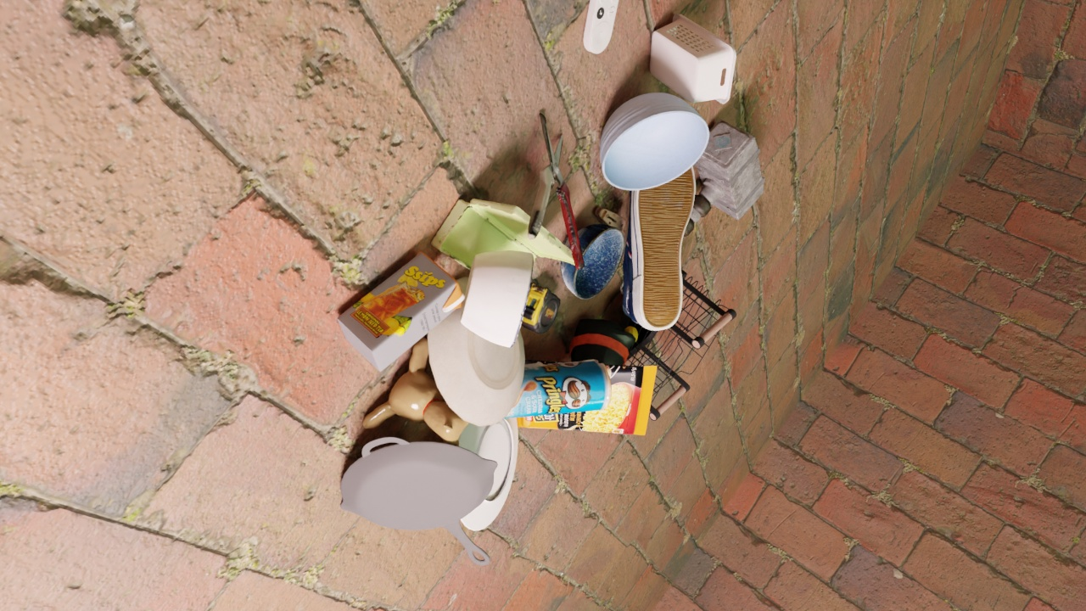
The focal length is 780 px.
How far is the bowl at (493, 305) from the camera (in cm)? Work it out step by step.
Opposite edges: (512, 250), (490, 343)
Real size: about 11.1 cm
Apparent size = sqrt((512 - 490)^2 + (343 - 250)^2) = 96 px
Depth = focal length * real size / apparent size = 780 * 11.1 / 96 = 90.2 cm
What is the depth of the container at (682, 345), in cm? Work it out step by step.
Opposite edges: (732, 308), (650, 418)
Real size: about 24.2 cm
Apparent size = sqrt((732 - 650)^2 + (418 - 308)^2) = 137 px
Depth = focal length * real size / apparent size = 780 * 24.2 / 137 = 137.8 cm
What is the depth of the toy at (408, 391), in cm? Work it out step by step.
Opposite edges: (426, 339), (364, 428)
Real size: about 13.5 cm
Apparent size = sqrt((426 - 364)^2 + (428 - 339)^2) = 108 px
Depth = focal length * real size / apparent size = 780 * 13.5 / 108 = 97.5 cm
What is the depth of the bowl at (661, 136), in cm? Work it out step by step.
Opposite edges: (600, 141), (708, 141)
Real size: about 14.7 cm
Apparent size = 708 - 600 = 108 px
Depth = focal length * real size / apparent size = 780 * 14.7 / 108 = 106.2 cm
